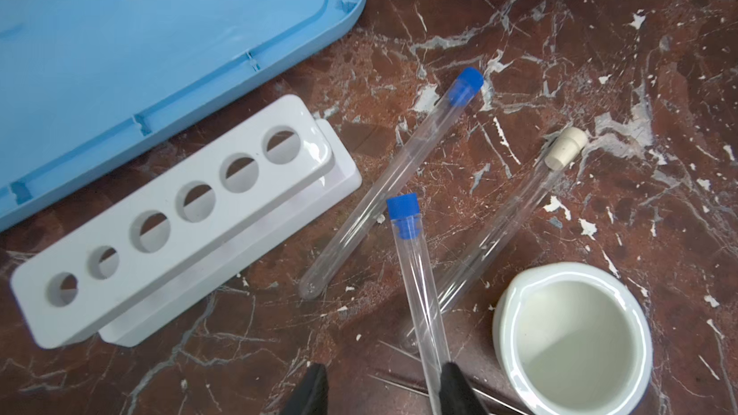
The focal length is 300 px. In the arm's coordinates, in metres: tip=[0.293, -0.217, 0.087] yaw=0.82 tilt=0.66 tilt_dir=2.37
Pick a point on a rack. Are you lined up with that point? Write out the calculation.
Rack: pixel (173, 217)
Spot straight below the gripper: (378, 334)
Offset right in the image ~ -0.089 m
Offset up in the image ~ 0.053 m
Image right, in the arm's axes = (cos(yaw), sin(yaw)) = (cos(0.82), sin(0.82)) = (0.682, 0.731)
Image up, in the arm's axes = (-sin(yaw), cos(yaw)) = (-0.731, 0.682)
Move = offset right * image right + offset up * image up = -0.089 * (0.682, 0.731) + 0.053 * (-0.731, 0.682) = (-0.099, -0.029) m
Goal = tip + move = (0.293, -0.217) + (-0.099, -0.029) = (0.194, -0.246) m
Distance to move = sqrt((-0.099)**2 + (-0.029)**2) = 0.103 m
Lined up (within 0.02 m)? 0.103 >= 0.02, so no
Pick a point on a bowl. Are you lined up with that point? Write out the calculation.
Bowl: pixel (573, 351)
Spot straight below the gripper: (378, 334)
Offset right in the image ~ 0.105 m
Offset up in the image ~ -0.007 m
Image right, in the arm's axes = (cos(yaw), sin(yaw)) = (cos(0.82), sin(0.82)) = (0.682, 0.731)
Image up, in the arm's axes = (-sin(yaw), cos(yaw)) = (-0.731, 0.682)
Move = offset right * image right + offset up * image up = 0.105 * (0.682, 0.731) + (-0.007) * (-0.731, 0.682) = (0.077, 0.072) m
Goal = tip + move = (0.293, -0.217) + (0.077, 0.072) = (0.370, -0.145) m
Distance to move = sqrt(0.077**2 + 0.072**2) = 0.105 m
Lined up (within 0.02 m)? 0.105 >= 0.02, so no
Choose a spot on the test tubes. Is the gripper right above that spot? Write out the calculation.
Test tubes: pixel (388, 183)
Spot straight below the gripper: (378, 334)
Offset right in the image ~ 0.006 m
Offset up in the image ~ 0.082 m
Image right, in the arm's axes = (cos(yaw), sin(yaw)) = (cos(0.82), sin(0.82)) = (0.682, 0.731)
Image up, in the arm's axes = (-sin(yaw), cos(yaw)) = (-0.731, 0.682)
Move = offset right * image right + offset up * image up = 0.006 * (0.682, 0.731) + 0.082 * (-0.731, 0.682) = (-0.056, 0.060) m
Goal = tip + move = (0.293, -0.217) + (-0.056, 0.060) = (0.237, -0.157) m
Distance to move = sqrt((-0.056)**2 + 0.060**2) = 0.082 m
Lined up (within 0.02 m)? 0.082 >= 0.02, so no
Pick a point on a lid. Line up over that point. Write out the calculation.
Lid: pixel (143, 36)
Spot straight below the gripper: (378, 334)
Offset right in the image ~ -0.149 m
Offset up in the image ~ 0.169 m
Image right, in the arm's axes = (cos(yaw), sin(yaw)) = (cos(0.82), sin(0.82)) = (0.682, 0.731)
Image up, in the arm's axes = (-sin(yaw), cos(yaw)) = (-0.731, 0.682)
Move = offset right * image right + offset up * image up = -0.149 * (0.682, 0.731) + 0.169 * (-0.731, 0.682) = (-0.225, 0.006) m
Goal = tip + move = (0.293, -0.217) + (-0.225, 0.006) = (0.068, -0.211) m
Distance to move = sqrt((-0.225)**2 + 0.006**2) = 0.225 m
Lined up already (within 0.02 m)? 0.225 >= 0.02, so no
